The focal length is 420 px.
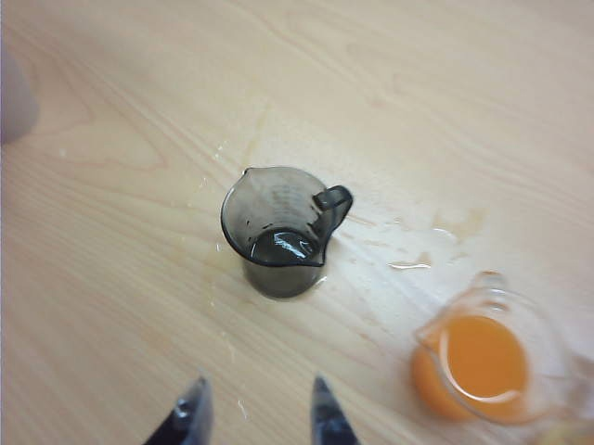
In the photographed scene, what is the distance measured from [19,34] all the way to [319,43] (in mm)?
259

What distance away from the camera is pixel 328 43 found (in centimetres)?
36.2

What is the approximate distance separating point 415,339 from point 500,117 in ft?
0.620

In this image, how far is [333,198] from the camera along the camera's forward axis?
0.777 ft

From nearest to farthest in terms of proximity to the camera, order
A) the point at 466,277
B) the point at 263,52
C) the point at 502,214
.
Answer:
the point at 466,277
the point at 502,214
the point at 263,52

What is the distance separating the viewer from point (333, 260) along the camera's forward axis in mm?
272

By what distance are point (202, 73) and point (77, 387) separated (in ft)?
0.794

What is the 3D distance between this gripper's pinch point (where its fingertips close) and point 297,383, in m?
0.154

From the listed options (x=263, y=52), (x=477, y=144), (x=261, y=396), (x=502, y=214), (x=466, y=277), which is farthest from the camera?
(x=263, y=52)

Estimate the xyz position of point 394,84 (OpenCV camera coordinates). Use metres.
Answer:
(0.074, -0.110, 0.341)

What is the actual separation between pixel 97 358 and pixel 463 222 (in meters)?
0.243

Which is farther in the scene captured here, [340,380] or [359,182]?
[359,182]

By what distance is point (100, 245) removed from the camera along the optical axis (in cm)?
27.5

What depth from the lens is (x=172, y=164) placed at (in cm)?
30.4

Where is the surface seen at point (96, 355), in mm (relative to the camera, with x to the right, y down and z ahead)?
(-119, 78, 245)

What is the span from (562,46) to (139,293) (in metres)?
0.391

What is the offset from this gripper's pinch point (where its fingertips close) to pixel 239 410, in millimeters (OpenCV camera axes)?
(-25, 67, 137)

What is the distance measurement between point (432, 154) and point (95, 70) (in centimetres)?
27.6

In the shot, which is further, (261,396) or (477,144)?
(477,144)

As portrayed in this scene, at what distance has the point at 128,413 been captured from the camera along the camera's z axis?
232mm

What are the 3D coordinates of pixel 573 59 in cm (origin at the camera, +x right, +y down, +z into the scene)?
(22.8, -13.6, 35.5)

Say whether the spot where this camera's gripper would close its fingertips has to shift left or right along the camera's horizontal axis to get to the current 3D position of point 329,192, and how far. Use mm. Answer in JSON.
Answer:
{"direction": "right", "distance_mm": 24}

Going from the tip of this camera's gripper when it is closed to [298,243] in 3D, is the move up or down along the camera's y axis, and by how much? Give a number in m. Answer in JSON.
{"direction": "up", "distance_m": 0.023}

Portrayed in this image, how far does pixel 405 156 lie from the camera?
1.015 feet

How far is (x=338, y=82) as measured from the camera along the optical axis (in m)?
0.341

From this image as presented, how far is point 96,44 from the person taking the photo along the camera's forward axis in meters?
0.358

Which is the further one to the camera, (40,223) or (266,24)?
(266,24)
